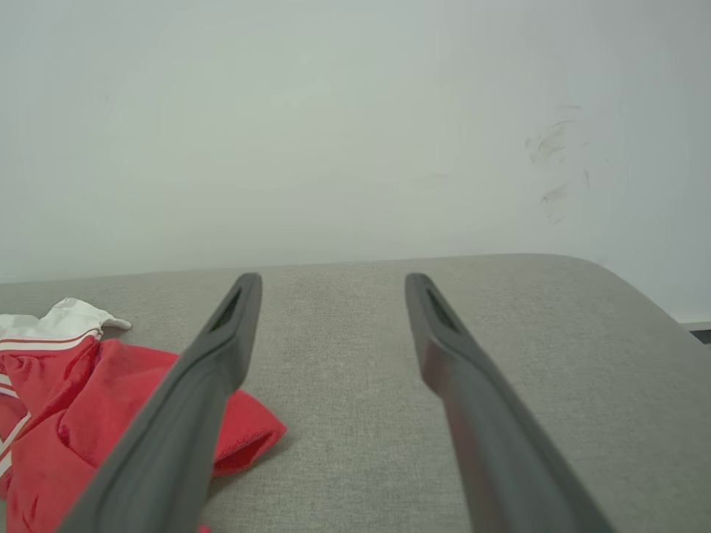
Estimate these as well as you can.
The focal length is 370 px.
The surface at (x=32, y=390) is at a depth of 285 millimeters.
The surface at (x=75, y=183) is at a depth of 620 millimeters.
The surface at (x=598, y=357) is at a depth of 332 millimeters.
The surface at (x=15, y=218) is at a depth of 652 millimeters.
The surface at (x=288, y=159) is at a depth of 613 millimeters.
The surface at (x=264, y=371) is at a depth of 317 millimeters.
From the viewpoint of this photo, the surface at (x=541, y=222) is 679 millimeters away.
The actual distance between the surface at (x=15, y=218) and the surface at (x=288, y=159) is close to 572 millimeters.
